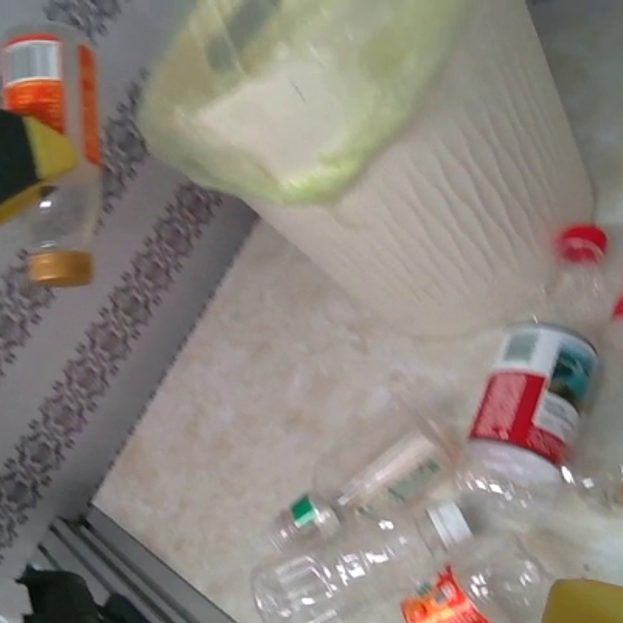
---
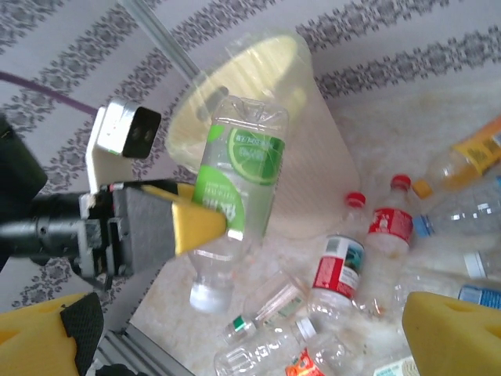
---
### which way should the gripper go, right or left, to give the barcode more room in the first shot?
right

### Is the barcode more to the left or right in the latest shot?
right

